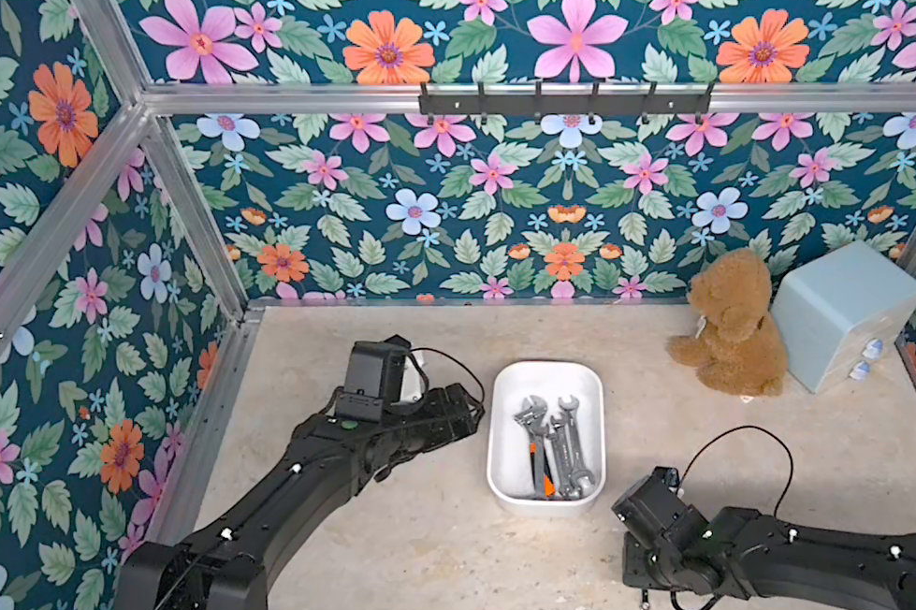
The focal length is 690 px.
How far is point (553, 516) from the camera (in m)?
0.965
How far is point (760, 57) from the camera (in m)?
0.929
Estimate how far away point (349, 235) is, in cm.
115.5
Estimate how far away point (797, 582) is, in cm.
58.1
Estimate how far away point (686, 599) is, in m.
0.893
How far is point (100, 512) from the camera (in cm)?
90.6
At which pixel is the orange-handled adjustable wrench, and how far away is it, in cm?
(531, 413), 106.1 cm
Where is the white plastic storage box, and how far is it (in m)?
(508, 441), 1.043 m
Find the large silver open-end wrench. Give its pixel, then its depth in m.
(579, 479), 0.986 m
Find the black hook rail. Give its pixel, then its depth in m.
(535, 103), 0.940 m
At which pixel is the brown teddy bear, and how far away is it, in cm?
(736, 347), 103.7 cm
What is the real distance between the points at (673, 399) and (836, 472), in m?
0.262
